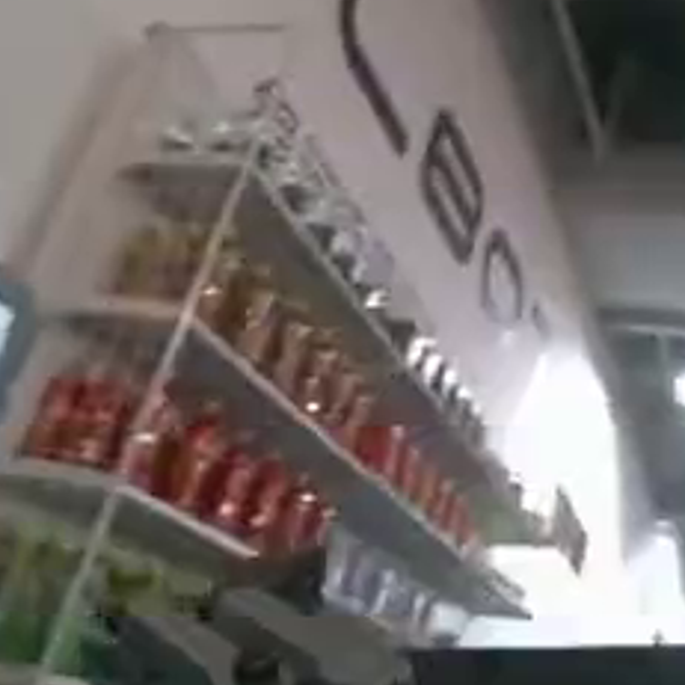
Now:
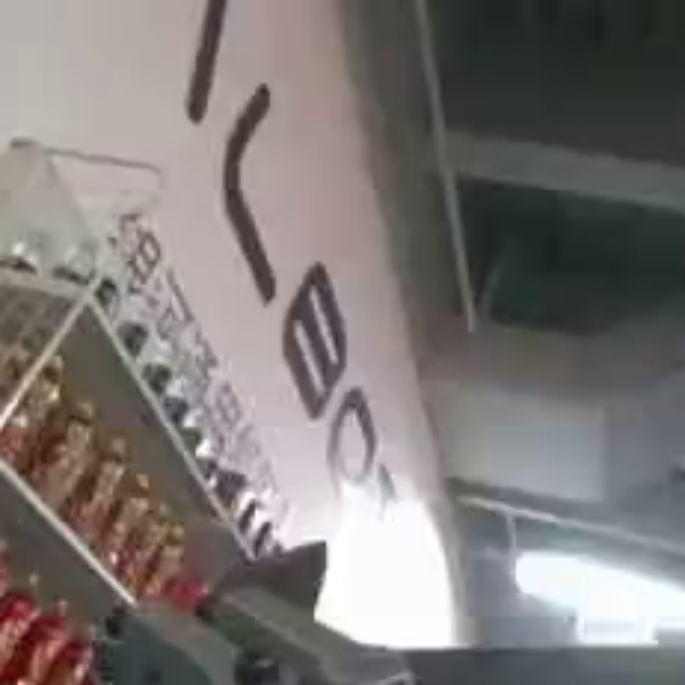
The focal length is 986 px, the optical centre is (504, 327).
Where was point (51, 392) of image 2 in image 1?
[231, 261]
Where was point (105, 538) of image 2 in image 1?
[301, 392]
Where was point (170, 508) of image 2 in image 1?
[353, 359]
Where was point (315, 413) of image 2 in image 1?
[463, 258]
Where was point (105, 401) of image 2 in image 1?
[280, 264]
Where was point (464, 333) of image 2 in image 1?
[593, 160]
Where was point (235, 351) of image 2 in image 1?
[379, 206]
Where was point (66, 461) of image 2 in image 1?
[254, 324]
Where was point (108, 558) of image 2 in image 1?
[308, 409]
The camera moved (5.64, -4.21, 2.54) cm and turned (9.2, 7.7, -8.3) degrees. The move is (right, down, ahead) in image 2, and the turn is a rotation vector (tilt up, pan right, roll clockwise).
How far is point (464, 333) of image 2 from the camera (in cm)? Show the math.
In image 1: (593, 160)
Lens distortion: small
Without the rotation = (593, 160) rotated by (-9.2, -7.7, 8.3) degrees = (471, 325)
Disparity in y = 325 − 333 = -8 px, too small to triangulate
Depth ≈ 525.8 cm
